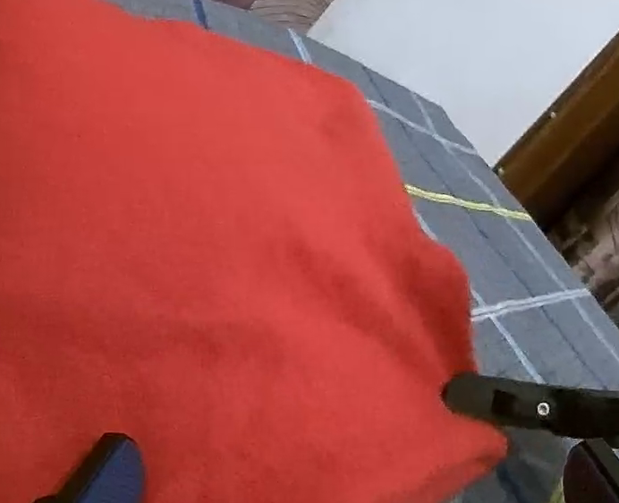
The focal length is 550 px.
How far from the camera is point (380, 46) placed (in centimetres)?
55.2

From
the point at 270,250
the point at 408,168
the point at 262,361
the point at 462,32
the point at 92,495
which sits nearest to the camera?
the point at 92,495

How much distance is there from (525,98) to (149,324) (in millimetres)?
764

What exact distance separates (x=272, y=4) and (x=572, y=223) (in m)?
0.917

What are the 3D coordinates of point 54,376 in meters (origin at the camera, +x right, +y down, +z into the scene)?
(-0.062, 0.029, 0.121)

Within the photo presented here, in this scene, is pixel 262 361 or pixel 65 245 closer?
pixel 65 245

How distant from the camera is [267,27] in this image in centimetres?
42.9

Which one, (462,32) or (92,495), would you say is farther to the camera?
(462,32)

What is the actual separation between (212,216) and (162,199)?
19 mm

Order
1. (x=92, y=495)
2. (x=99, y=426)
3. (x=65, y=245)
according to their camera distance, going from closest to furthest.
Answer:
(x=92, y=495)
(x=99, y=426)
(x=65, y=245)

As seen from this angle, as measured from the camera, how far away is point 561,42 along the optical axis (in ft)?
2.262

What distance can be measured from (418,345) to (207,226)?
0.319ft

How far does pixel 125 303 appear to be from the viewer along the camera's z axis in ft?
0.475

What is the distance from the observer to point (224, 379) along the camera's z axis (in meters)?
0.153

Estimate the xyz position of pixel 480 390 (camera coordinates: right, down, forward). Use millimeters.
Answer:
(69, 56, 212)

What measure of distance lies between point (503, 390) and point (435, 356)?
3.2 cm

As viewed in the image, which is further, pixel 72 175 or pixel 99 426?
pixel 72 175

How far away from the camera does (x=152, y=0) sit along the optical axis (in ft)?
1.121

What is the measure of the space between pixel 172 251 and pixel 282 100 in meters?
0.127

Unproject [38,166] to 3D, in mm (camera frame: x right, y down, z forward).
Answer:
(-83, -27, 152)

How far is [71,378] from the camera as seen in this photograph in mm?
123

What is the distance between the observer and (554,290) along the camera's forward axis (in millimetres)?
467

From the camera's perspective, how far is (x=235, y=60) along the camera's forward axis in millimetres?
261
